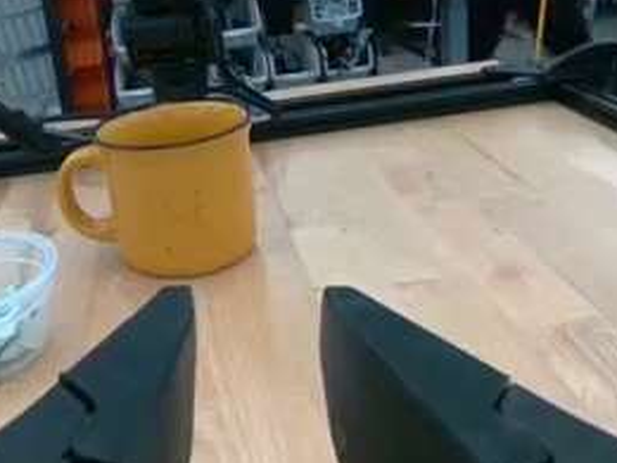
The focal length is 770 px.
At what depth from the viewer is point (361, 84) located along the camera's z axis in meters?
0.87

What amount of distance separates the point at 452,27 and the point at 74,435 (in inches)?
108.76

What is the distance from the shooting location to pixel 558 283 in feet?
1.55

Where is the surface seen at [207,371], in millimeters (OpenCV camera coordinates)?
(-54, 74, 409)

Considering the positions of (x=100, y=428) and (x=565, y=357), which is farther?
(x=565, y=357)

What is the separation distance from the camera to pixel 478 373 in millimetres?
82

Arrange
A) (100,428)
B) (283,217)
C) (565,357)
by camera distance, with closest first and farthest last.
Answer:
1. (100,428)
2. (565,357)
3. (283,217)

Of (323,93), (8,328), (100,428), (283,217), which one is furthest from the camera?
(323,93)

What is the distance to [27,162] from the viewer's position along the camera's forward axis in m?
0.71

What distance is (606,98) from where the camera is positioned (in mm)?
738

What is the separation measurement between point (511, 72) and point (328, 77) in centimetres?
159.5

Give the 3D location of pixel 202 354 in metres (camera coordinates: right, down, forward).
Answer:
(-0.059, 0.067, 0.423)

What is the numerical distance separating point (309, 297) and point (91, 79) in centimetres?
241.4

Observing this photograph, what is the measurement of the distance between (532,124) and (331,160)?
190mm

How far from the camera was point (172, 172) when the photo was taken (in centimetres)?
46.7

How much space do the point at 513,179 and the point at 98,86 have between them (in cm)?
230.8

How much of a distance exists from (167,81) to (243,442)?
1.452 feet

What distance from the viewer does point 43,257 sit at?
0.42 meters

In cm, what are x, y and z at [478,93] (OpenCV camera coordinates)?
(16.1, -13.5, 78.3)

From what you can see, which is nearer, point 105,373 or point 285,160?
point 105,373

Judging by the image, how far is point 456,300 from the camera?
46.2cm

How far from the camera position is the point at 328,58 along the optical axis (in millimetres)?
2390

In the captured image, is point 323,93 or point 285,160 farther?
point 323,93
